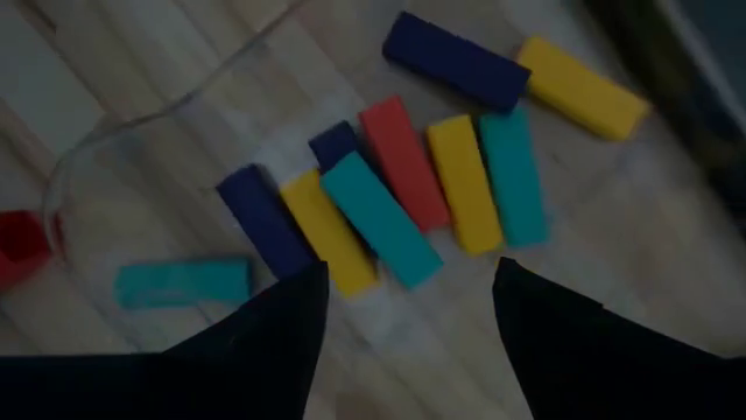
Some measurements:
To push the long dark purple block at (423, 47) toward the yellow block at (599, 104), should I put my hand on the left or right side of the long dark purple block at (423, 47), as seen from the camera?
Left.
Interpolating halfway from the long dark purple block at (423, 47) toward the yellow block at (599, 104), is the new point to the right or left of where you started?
Right.
